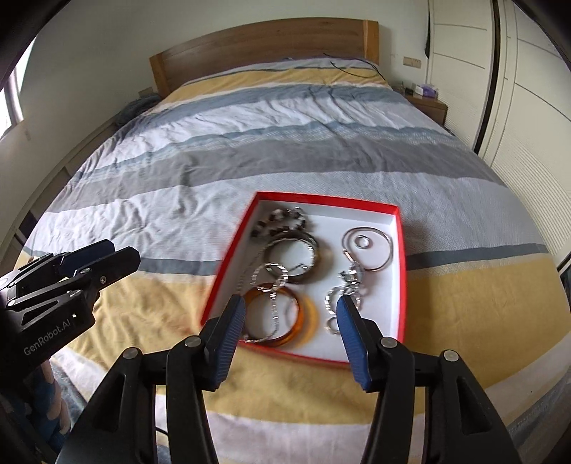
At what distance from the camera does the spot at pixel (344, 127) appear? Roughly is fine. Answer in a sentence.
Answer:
I'd say 510 mm.
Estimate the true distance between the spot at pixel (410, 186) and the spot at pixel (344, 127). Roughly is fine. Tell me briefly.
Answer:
Approximately 273 mm.
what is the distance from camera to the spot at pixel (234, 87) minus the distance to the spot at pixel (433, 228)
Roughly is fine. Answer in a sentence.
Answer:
That's about 765 mm.
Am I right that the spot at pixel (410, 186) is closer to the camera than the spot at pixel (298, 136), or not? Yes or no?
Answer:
Yes.
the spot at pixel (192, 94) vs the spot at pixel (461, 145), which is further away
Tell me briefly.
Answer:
Looks like the spot at pixel (192, 94).
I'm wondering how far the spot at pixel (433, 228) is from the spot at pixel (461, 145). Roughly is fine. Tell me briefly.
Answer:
Looks like 422 mm.
